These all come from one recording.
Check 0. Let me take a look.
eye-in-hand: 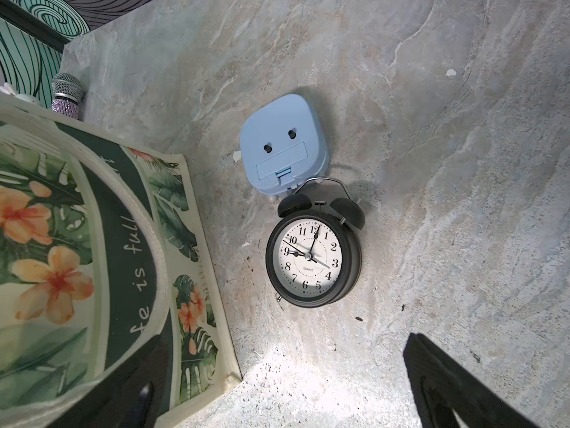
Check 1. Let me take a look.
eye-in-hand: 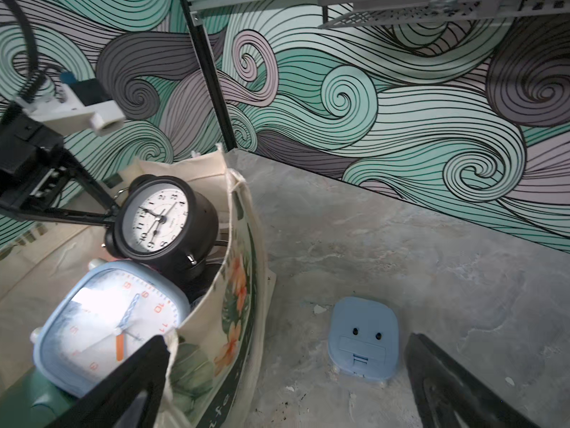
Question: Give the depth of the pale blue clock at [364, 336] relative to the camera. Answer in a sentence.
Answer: The pale blue clock at [364, 336] has a depth from the camera of 324 mm.

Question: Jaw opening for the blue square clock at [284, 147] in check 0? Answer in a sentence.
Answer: Width-wise, the blue square clock at [284, 147] in check 0 comes in at 91 mm.

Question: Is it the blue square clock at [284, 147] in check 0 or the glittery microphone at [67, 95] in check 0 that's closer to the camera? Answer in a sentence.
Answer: Depth-wise, of the blue square clock at [284, 147] in check 0 and the glittery microphone at [67, 95] in check 0, the nearer is the blue square clock.

